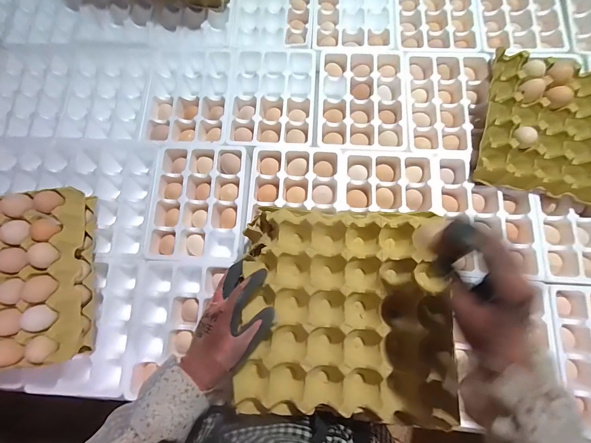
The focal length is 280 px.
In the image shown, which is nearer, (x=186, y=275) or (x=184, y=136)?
(x=186, y=275)

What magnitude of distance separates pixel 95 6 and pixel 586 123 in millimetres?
1140

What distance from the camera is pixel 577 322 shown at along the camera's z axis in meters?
0.50

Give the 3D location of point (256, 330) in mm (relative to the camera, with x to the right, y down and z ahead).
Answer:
(-48, 134, 347)

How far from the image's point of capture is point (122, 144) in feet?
1.95

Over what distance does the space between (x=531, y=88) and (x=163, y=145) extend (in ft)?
2.46

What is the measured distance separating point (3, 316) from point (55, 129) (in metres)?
0.39

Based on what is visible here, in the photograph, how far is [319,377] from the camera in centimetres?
40.2

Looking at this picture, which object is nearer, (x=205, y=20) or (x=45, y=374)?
(x=45, y=374)

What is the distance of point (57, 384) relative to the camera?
1.624 feet

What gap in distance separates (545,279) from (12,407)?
1.70m

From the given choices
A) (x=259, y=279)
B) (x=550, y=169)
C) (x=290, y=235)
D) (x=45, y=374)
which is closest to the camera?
(x=259, y=279)

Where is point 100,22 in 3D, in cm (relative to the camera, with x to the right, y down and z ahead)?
(-48.1, -49.0, 69.5)

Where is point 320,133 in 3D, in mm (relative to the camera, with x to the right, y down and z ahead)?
(51, -184, 591)

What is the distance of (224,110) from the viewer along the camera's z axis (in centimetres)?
61.7

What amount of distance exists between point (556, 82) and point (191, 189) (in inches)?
30.87

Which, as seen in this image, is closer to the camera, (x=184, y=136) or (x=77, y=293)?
(x=77, y=293)

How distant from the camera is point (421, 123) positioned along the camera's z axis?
622 mm

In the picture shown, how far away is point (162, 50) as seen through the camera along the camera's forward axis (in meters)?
0.67

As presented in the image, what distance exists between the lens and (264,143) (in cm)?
59.2

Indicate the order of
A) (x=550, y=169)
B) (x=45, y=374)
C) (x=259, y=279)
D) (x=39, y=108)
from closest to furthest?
(x=259, y=279) < (x=45, y=374) < (x=550, y=169) < (x=39, y=108)

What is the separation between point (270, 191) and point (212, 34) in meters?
0.42

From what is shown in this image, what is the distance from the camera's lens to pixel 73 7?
70.8 centimetres
